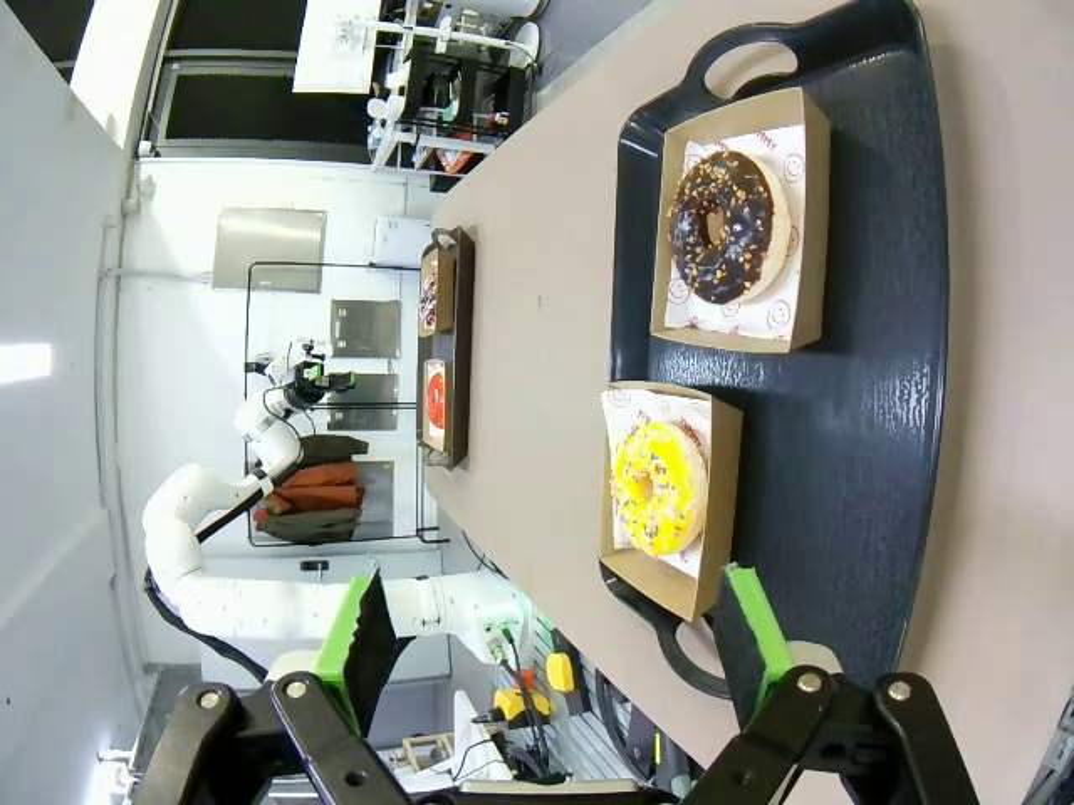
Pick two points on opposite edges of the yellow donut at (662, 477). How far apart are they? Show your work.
Actual span ≈ 8.9 cm
Edge pixels: (659, 423), (659, 554)
Span in the image = 554 − 423 = 131 px
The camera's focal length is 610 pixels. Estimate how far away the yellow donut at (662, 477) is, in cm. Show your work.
Depth = focal length × actual span ÷ span in the image = 610 × 8.9 ÷ 131 = 41.4 cm
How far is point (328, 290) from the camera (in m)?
4.242
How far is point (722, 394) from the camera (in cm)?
38.9
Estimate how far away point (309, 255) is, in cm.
417.3
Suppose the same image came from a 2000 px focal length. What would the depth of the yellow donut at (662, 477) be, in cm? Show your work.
Depth = focal length × actual span ÷ span in the image = 2000 × 8.9 ÷ 131 = 135.9 cm
